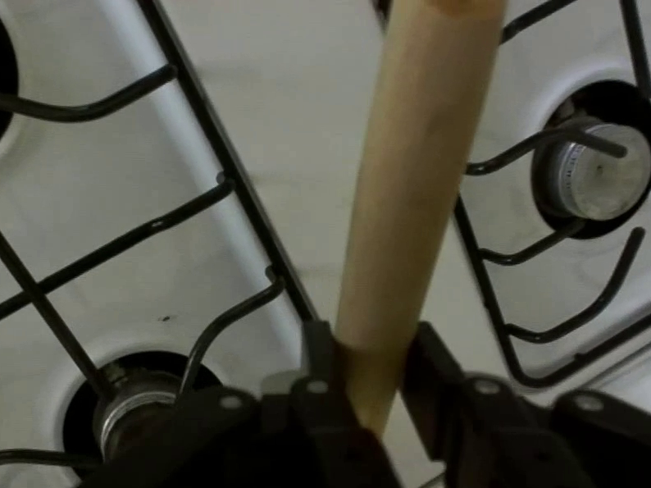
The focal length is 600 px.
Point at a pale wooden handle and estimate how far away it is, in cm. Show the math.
Position in the image: (419, 163)
Opposite edges: (353, 203), (448, 221)
Apparent span = √((448 − 353)² + (221 − 203)²) = 97 px
True span ≈ 2.0 cm
Depth = focal length × true span ÷ apparent span = 600 × 2.0 ÷ 97 = 12.4 cm
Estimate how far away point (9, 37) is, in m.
0.28
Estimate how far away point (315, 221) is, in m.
0.33
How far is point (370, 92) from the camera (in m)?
0.31
